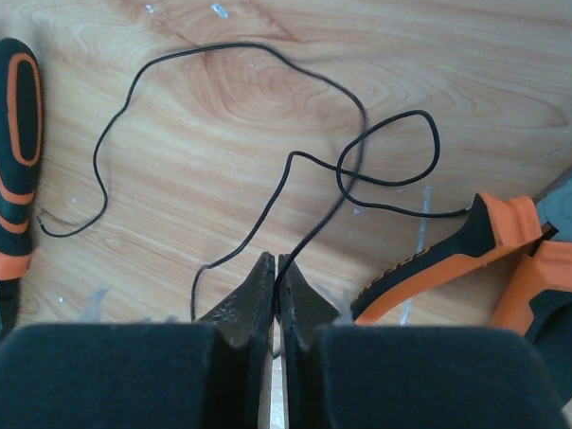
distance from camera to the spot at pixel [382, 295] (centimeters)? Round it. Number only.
14
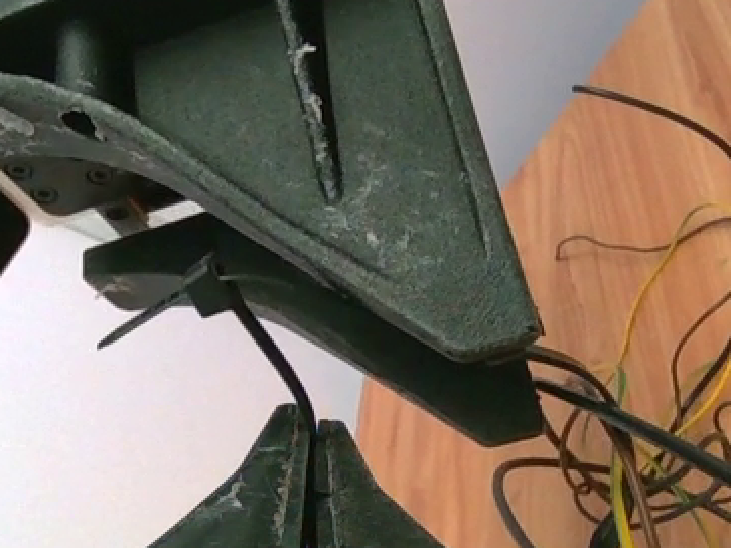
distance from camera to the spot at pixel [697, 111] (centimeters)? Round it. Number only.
43
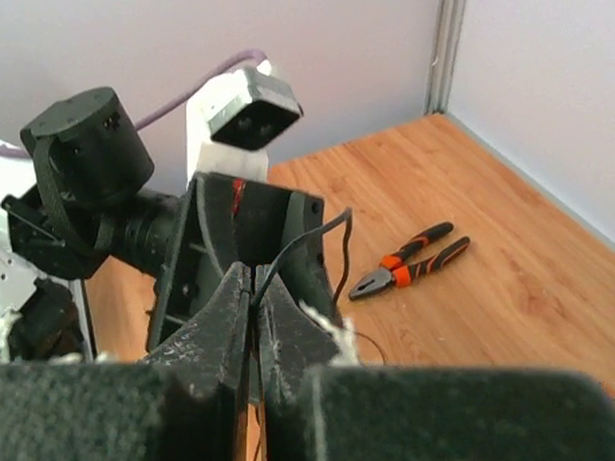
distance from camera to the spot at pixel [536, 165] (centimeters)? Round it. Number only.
88
